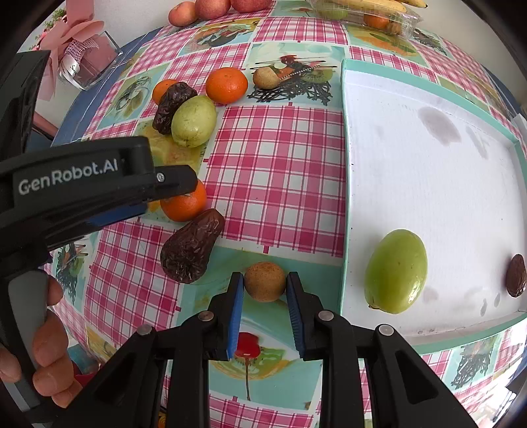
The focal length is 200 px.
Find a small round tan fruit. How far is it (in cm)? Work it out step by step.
Location: (264, 278)
Opposite edges: (264, 261), (264, 302)
Span in the image = 302 - 261 = 41 px
Real span ≈ 2.4 cm
Depth = focal length · real span / span in the image = 200 · 2.4 / 41 = 11.7 cm
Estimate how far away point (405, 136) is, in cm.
13.1
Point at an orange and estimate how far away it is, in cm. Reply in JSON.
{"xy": [226, 85], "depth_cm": 14.3}
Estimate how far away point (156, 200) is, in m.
0.096
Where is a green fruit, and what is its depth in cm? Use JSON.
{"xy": [396, 271], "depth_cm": 8.8}
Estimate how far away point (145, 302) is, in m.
0.144
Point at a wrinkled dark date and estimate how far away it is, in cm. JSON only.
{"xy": [185, 253], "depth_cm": 12.1}
